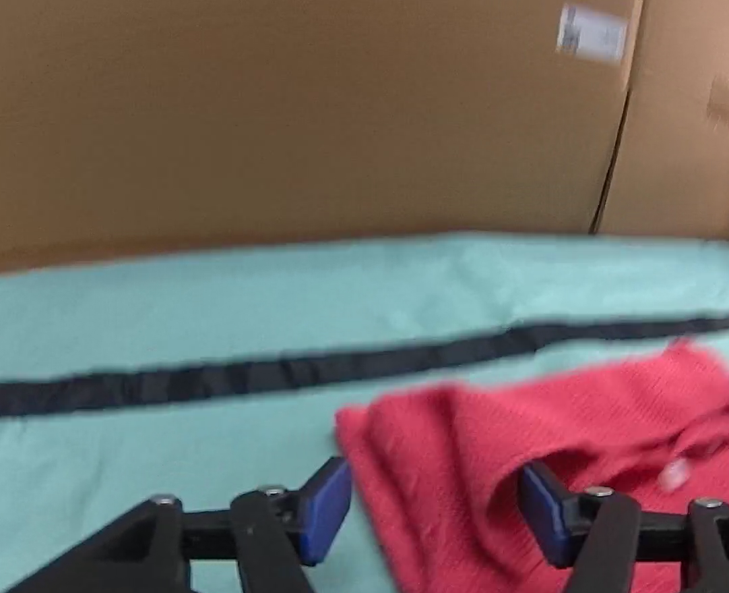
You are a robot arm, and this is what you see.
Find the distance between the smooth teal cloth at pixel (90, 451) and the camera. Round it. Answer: About 8 in
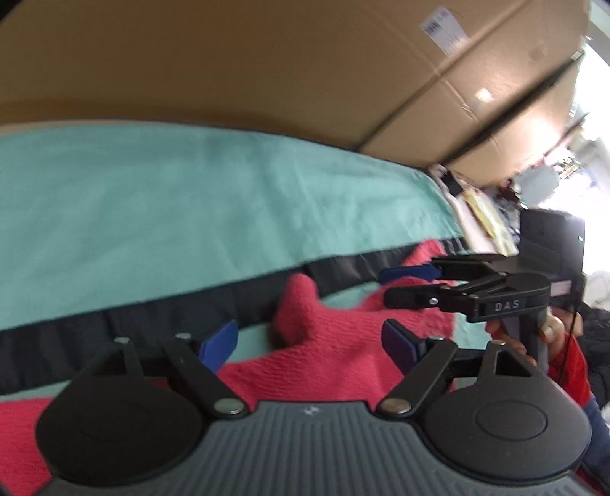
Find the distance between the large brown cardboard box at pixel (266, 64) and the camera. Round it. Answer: About 8 in
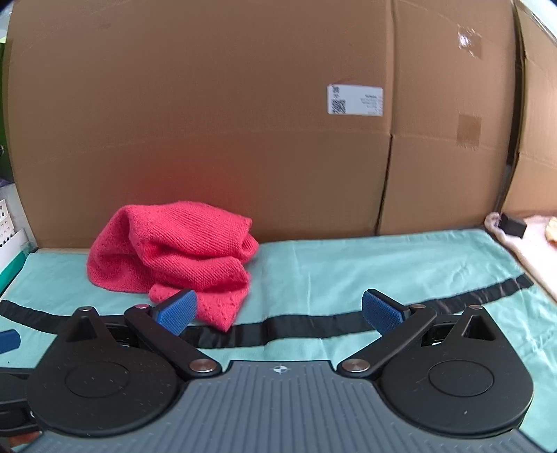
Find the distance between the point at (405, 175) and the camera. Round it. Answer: About 15 in
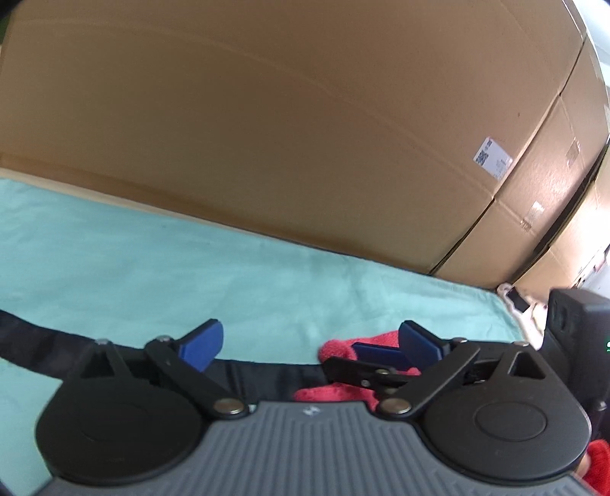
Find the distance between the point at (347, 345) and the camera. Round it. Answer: About 9 in
